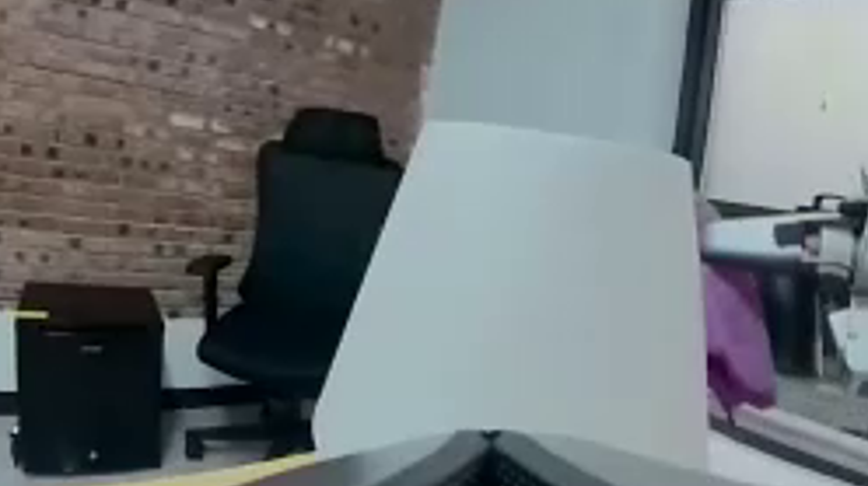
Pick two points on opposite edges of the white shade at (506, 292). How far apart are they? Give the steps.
Physical size ≈ 15.2 cm
Endpoints: (366, 287), (699, 300)
Size in pixels = √((699 − 366)² + (300 − 287)²) = 333 px
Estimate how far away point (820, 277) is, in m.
0.30
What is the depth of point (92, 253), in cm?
156.2
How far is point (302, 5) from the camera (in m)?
1.98
